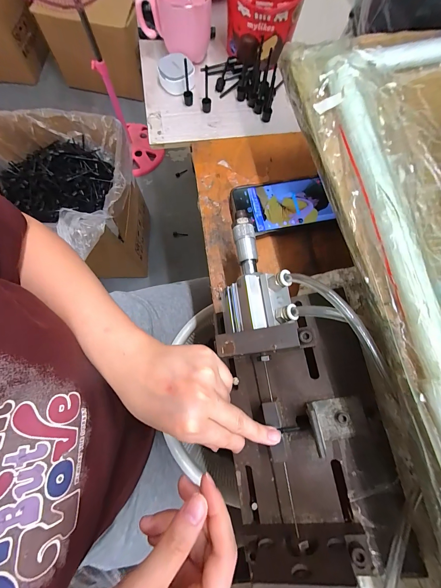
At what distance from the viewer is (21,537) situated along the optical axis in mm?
153

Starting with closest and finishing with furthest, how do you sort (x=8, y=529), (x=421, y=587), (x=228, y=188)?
(x=8, y=529) < (x=421, y=587) < (x=228, y=188)

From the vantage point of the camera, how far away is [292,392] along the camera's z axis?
0.883 ft

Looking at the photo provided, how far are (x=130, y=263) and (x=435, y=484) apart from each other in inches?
35.03

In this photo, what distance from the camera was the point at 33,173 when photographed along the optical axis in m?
0.75

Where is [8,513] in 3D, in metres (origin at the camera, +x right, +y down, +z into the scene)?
(-0.123, 0.128, 0.152)

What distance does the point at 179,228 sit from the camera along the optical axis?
3.764 feet

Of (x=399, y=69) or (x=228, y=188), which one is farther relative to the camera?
(x=228, y=188)

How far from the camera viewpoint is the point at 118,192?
2.188 feet

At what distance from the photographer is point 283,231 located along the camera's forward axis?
0.36 meters

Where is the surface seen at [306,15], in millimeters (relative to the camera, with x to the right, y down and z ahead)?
(184, -598, 563)

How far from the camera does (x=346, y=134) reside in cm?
23.3

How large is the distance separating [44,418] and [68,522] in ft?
0.25

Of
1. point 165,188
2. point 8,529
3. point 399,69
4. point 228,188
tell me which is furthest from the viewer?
point 165,188

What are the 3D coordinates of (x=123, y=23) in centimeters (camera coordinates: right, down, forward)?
(-40.1, -111.8, 108.2)

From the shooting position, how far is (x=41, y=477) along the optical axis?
0.17 m

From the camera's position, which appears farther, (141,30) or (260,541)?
(141,30)

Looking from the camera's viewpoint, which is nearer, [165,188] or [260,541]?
[260,541]

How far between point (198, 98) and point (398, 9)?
0.28 m

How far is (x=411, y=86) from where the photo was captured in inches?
10.26

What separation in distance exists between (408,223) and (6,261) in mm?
324

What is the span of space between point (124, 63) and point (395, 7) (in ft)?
4.12

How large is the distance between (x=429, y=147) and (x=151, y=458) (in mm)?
543
